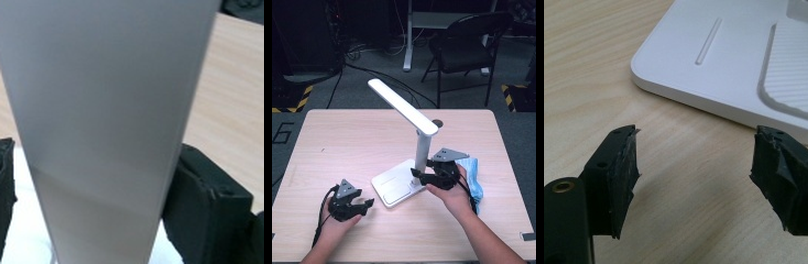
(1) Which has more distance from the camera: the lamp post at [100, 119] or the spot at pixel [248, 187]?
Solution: The spot at pixel [248, 187]
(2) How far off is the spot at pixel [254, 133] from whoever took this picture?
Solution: 11.9 inches
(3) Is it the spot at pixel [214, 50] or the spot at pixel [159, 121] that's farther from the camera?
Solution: The spot at pixel [214, 50]
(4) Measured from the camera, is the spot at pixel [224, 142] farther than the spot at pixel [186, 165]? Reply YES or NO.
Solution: YES
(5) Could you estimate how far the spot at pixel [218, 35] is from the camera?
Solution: 16.4 inches
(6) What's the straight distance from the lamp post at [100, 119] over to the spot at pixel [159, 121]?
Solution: 0.4 inches
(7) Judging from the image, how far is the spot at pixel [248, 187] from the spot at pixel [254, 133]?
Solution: 2.3 inches
